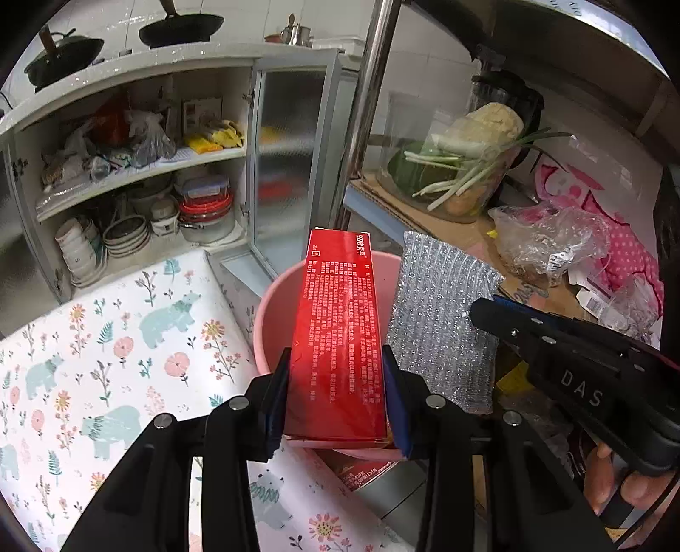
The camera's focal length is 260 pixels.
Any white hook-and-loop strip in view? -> No
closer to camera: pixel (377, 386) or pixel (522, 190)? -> Pixel (377, 386)
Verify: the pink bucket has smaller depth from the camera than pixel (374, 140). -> Yes
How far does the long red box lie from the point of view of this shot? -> ~0.121 m
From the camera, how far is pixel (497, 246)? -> ~0.289 m
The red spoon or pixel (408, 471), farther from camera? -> Not in view
